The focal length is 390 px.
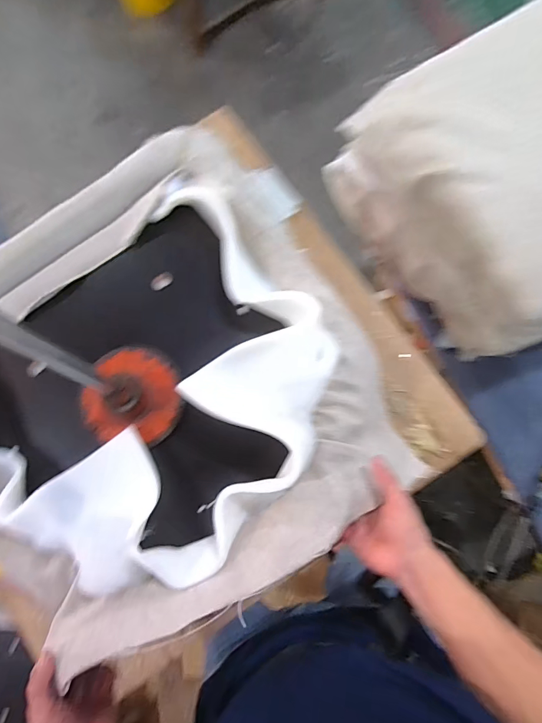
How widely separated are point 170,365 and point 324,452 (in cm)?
24.1

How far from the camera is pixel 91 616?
16.08 inches

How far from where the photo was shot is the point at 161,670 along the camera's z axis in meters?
0.49

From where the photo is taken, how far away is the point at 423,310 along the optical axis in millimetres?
914

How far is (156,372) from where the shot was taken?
52.9 centimetres

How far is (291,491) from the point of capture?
0.47 metres

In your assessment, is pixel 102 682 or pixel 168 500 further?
pixel 168 500

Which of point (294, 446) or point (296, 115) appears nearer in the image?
point (294, 446)

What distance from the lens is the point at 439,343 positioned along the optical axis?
903 mm

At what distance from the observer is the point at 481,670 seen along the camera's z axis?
1.075 feet

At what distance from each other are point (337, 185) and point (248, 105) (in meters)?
1.51

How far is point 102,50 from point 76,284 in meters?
1.80

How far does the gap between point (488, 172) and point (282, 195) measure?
300 mm

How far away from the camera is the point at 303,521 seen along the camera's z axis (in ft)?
1.46

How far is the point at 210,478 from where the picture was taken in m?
0.51

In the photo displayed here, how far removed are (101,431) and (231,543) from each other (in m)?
0.24

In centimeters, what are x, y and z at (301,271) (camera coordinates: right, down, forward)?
(3.5, -11.0, 54.5)

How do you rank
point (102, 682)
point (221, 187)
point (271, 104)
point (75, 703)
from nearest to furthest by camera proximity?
point (75, 703) < point (102, 682) < point (221, 187) < point (271, 104)

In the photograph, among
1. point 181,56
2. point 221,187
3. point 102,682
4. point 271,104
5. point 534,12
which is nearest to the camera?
point 102,682

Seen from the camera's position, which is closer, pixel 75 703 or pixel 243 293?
pixel 75 703

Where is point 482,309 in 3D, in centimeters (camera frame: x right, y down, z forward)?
(36.7, -7.9, 75.1)

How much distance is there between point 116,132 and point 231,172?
5.549ft

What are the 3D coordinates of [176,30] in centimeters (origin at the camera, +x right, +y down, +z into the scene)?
(-44.6, -144.7, 196.5)
